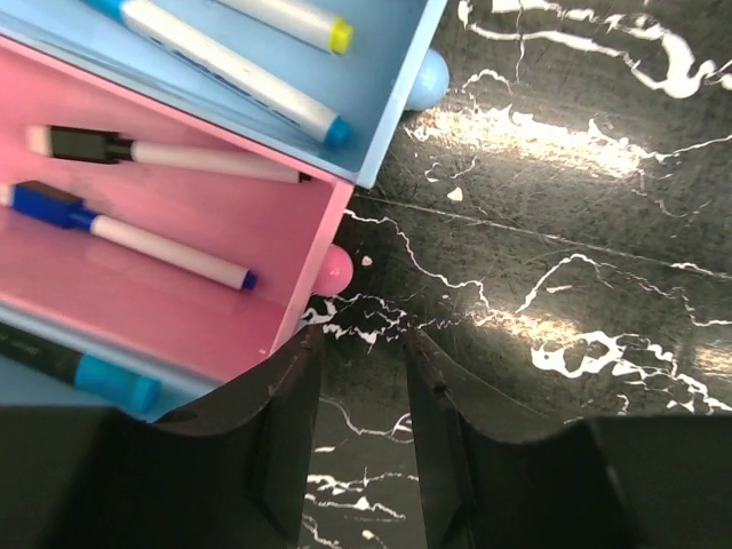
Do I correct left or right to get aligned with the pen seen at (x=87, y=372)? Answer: left
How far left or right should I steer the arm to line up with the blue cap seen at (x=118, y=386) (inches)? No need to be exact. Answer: left by 4 in
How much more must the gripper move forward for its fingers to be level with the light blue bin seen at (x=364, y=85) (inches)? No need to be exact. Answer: 4 in
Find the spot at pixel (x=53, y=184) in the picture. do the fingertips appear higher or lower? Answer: lower
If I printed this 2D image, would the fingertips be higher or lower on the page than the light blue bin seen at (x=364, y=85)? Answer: lower
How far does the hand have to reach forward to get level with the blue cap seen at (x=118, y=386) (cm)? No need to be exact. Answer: 1 cm
